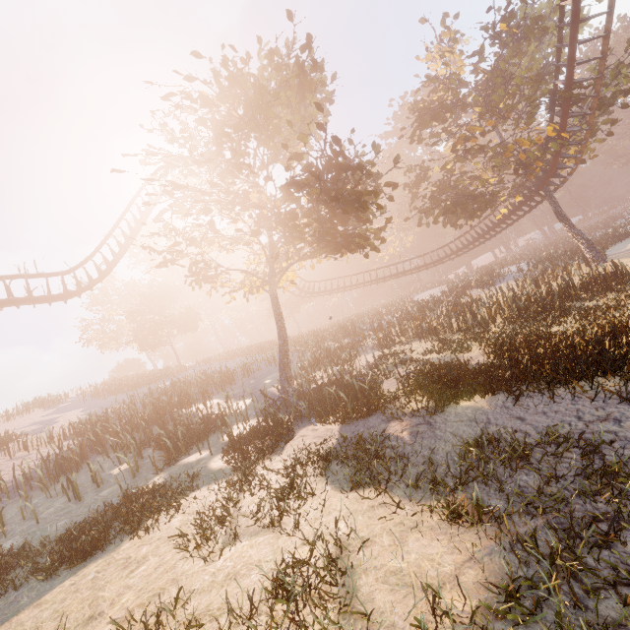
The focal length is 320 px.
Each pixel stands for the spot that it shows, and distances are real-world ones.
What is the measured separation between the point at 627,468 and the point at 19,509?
54.1ft

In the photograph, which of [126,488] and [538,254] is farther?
[538,254]

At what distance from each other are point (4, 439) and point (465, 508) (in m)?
27.2

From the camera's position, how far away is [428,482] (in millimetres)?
5660

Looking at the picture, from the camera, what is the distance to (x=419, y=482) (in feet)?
18.9

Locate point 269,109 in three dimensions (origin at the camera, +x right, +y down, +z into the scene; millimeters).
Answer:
(-1846, -8277, 12703)

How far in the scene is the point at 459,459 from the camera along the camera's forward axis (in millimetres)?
5863

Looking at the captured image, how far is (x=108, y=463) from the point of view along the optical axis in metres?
13.0

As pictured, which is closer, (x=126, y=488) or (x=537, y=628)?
(x=537, y=628)

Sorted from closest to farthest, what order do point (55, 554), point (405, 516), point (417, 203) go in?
point (405, 516)
point (55, 554)
point (417, 203)

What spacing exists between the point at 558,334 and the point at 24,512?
61.3ft

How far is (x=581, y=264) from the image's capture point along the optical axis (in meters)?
25.8

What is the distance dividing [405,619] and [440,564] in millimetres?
829

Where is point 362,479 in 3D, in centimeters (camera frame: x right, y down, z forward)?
(95, 330, 630)

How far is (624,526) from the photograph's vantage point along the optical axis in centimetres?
346

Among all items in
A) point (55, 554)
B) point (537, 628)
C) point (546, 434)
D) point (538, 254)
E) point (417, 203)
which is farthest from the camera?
point (417, 203)

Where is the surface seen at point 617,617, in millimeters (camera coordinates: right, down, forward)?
(2725, 2725, 2836)

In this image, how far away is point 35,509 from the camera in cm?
1052

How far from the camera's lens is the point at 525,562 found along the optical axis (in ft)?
11.8

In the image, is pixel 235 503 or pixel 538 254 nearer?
pixel 235 503

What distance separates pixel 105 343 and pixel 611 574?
2267 inches

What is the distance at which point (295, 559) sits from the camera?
484cm

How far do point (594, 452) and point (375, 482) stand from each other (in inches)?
141
